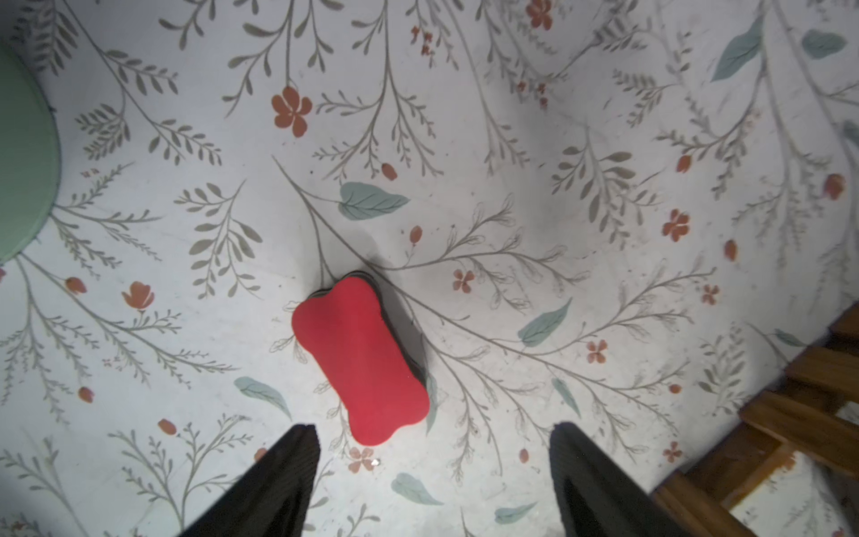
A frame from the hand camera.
Operator: Say whether the red bone-shaped foam eraser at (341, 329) is less than 5 inches from the pincer tips. Write 1 for yes and 0 for no.
Robot: 1
